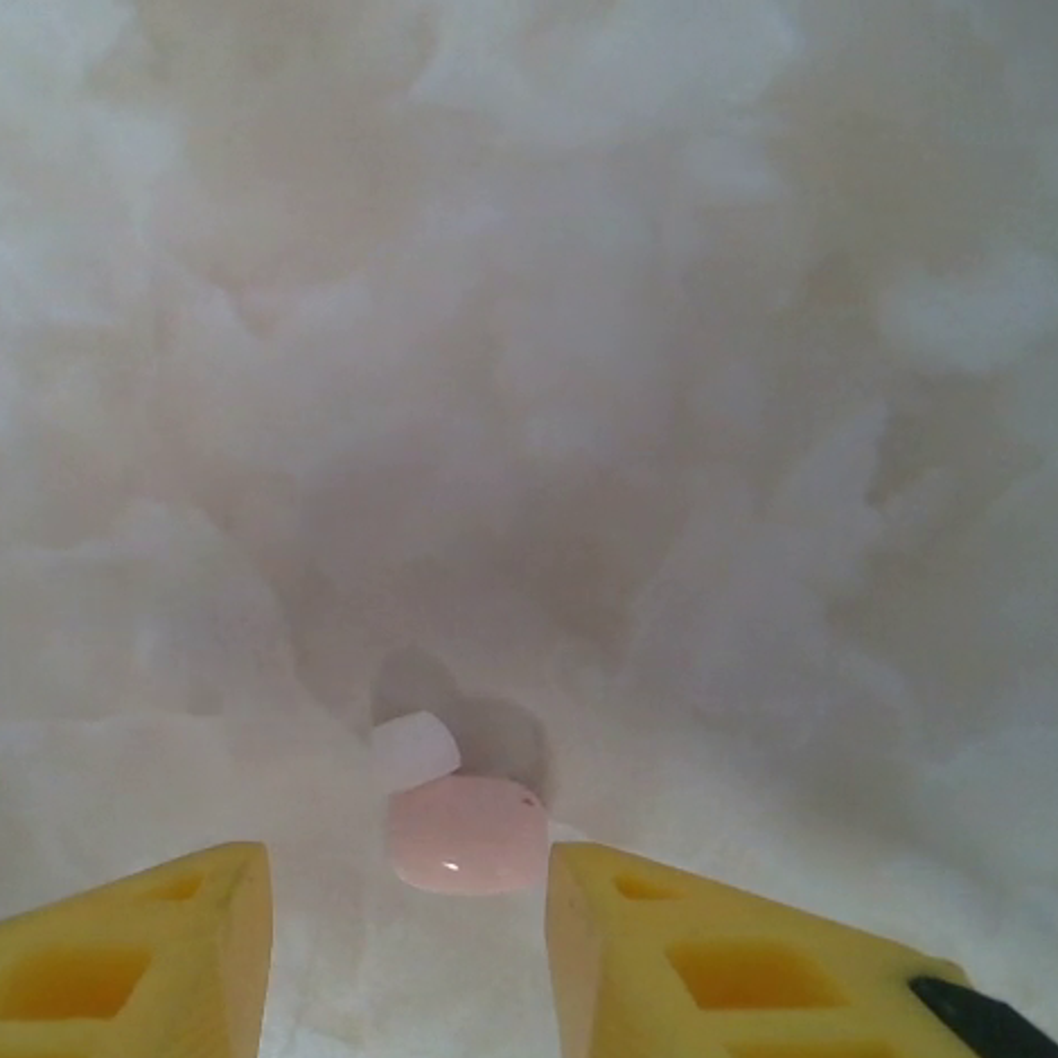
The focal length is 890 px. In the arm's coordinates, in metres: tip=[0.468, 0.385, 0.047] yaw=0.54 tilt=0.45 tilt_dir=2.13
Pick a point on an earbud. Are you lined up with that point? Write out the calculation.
Earbud: at (468, 833)
Spot straight below the gripper: (409, 801)
Gap right in the image ≈ 0.008 m
Gap up in the image ≈ -0.005 m
Image right, in the arm's axes = (cos(yaw), sin(yaw)) = (cos(0.54), sin(0.54)) = (0.858, 0.514)
Image up, in the arm's axes = (-sin(yaw), cos(yaw)) = (-0.514, 0.858)
Move = gap right * image right + gap up * image up = 0.008 * (0.858, 0.514) + (-0.005) * (-0.514, 0.858) = (0.009, 0.000) m
Target = tip + move = (0.468, 0.385) + (0.009, 0.000) = (0.477, 0.385) m
Length of the move = sqrt(0.009^2 + 0.000^2) = 0.009 m
Lined up (within 0.02 m)? 0.009 < 0.02, so yes
